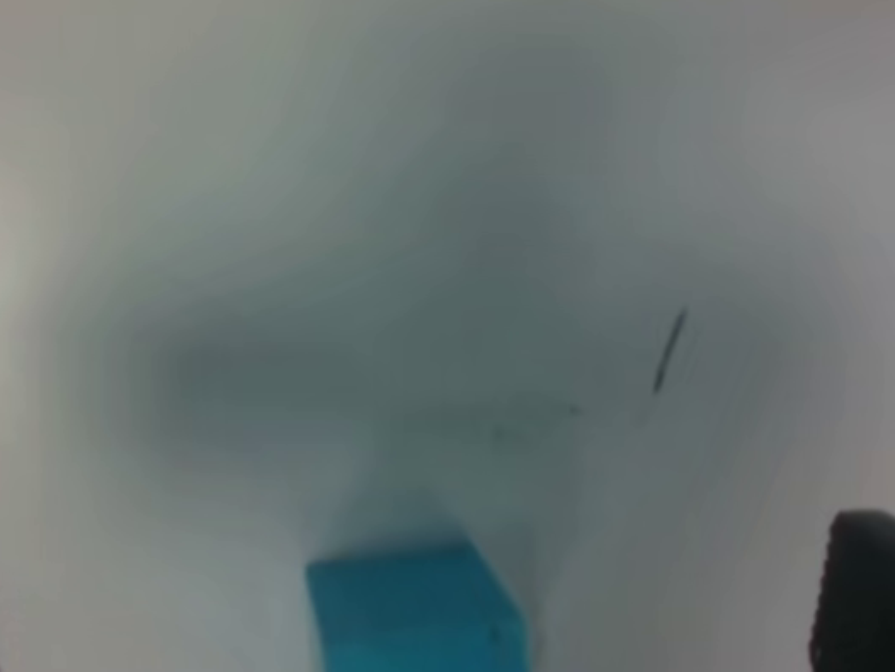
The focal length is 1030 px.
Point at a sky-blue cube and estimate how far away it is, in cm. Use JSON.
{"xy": [422, 633], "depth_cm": 19.8}
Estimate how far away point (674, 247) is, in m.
0.24
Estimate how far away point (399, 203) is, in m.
0.23
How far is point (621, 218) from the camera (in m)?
0.23
